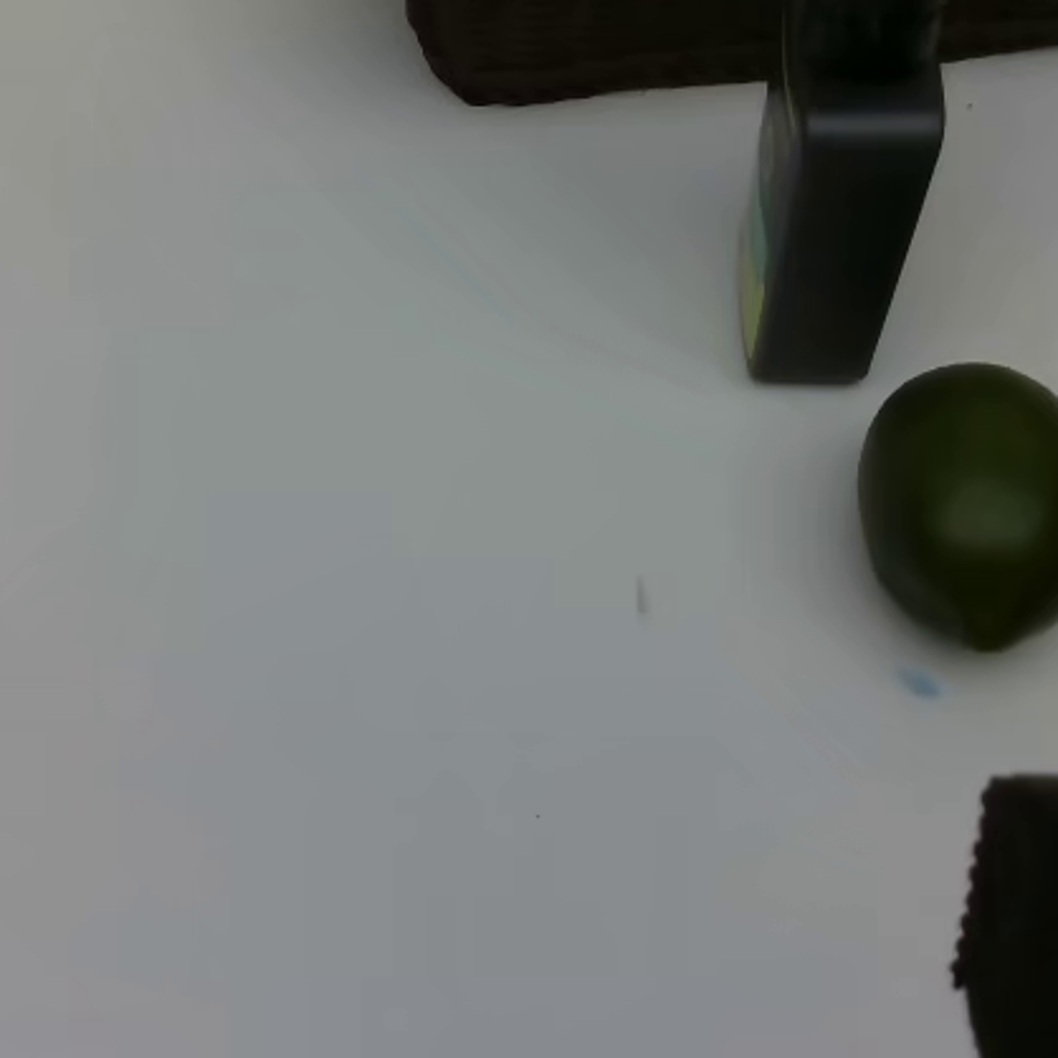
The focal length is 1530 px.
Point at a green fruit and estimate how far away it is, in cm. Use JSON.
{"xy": [980, 482], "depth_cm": 37.0}
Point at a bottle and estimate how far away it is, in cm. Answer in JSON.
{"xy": [851, 140], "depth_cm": 36.8}
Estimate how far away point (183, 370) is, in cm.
45.8
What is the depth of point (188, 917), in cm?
36.4
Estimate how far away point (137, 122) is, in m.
0.52
